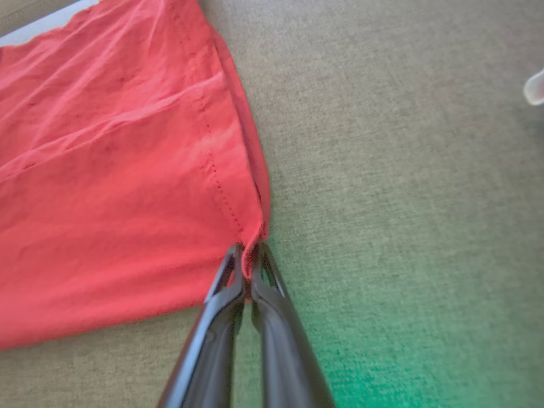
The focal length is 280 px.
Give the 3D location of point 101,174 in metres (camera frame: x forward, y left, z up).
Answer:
(0.116, 0.074, 0.013)

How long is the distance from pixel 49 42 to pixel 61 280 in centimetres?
17.5

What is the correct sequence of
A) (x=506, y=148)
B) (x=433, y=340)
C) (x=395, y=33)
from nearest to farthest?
1. (x=433, y=340)
2. (x=506, y=148)
3. (x=395, y=33)

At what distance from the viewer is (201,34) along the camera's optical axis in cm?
14.3

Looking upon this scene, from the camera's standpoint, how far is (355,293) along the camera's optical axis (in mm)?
103

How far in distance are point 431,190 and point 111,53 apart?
0.173 meters

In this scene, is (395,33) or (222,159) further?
(395,33)

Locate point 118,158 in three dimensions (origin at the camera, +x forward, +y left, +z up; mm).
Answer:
(117, 67, 20)

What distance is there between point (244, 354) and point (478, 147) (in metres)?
0.119

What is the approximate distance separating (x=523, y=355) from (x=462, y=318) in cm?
1.9

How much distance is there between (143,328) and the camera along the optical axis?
10.2 cm

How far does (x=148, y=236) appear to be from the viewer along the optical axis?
0.354ft

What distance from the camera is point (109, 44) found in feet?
0.518

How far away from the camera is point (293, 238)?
0.113m

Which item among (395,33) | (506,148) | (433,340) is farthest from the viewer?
(395,33)

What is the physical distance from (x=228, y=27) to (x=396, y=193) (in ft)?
0.461

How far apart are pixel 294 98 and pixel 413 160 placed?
0.198 ft

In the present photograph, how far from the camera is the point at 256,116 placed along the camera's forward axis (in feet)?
0.454

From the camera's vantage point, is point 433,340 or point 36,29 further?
point 36,29

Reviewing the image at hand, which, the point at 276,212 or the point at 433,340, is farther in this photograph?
the point at 276,212

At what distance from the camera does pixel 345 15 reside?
0.530 feet

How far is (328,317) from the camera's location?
101mm

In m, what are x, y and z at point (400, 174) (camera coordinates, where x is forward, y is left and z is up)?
(0.118, -0.051, 0.012)
